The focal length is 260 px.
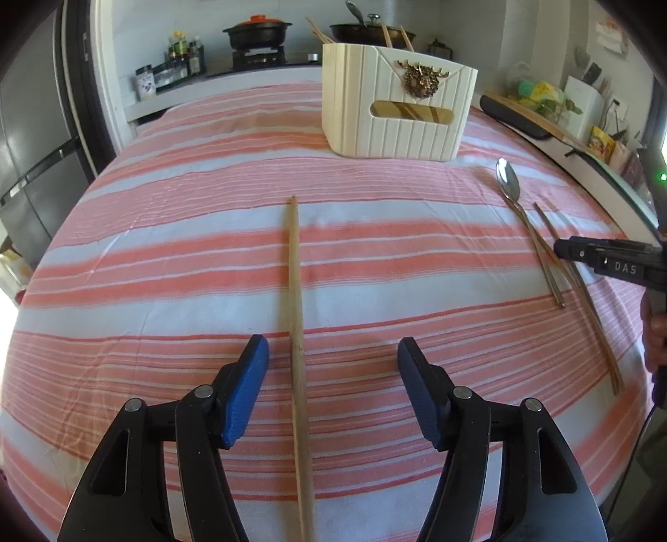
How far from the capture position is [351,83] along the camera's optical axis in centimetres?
18.8

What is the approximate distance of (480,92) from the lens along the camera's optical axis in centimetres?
50.9

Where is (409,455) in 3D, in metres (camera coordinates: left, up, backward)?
(-0.034, -0.078, -0.087)

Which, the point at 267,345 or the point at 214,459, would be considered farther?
the point at 267,345

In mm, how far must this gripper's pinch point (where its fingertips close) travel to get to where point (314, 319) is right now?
15

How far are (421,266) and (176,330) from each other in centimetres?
15.1

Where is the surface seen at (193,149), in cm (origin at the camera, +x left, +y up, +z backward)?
(17.6, 16.1, -26.7)

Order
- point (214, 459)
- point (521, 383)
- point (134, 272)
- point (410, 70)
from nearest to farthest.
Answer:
1. point (214, 459)
2. point (521, 383)
3. point (134, 272)
4. point (410, 70)

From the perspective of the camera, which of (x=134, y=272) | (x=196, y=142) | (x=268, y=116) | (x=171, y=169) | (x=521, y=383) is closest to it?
(x=521, y=383)

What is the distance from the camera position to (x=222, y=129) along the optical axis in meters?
0.307

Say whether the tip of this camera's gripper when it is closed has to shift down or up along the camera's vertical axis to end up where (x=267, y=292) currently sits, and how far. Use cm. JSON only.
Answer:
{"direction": "up", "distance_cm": 2.5}

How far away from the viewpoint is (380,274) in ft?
0.496

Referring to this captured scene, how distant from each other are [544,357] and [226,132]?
420mm

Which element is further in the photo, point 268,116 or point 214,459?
point 268,116

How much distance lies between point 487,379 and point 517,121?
0.634 m

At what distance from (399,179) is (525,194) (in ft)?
0.581

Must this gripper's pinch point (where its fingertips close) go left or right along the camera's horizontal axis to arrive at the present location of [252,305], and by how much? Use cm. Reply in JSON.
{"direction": "left", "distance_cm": 4.2}

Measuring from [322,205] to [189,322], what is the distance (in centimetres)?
12.7

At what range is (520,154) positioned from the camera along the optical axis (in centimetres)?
33.2

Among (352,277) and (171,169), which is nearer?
(352,277)

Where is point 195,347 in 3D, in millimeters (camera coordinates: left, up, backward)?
(70, -37, -116)

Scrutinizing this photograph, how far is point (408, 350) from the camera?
100 millimetres

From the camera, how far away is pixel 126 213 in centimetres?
18.9

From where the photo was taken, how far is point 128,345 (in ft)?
0.364

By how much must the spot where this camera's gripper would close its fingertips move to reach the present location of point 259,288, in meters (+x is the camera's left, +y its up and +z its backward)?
(0.040, 0.027, -0.011)

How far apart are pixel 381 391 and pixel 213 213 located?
172 millimetres

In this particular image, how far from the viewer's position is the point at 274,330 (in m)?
0.126
